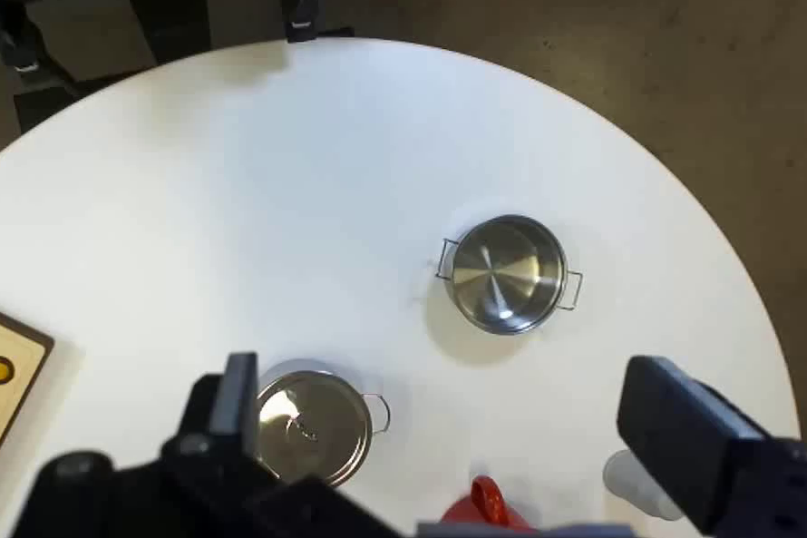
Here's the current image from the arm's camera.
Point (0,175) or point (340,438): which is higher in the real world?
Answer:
Point (340,438)
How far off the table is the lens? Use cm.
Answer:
56.3 cm
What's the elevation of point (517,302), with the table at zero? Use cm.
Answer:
2.3 cm
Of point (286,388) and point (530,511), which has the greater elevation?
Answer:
Point (286,388)
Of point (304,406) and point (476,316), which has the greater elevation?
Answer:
Point (304,406)
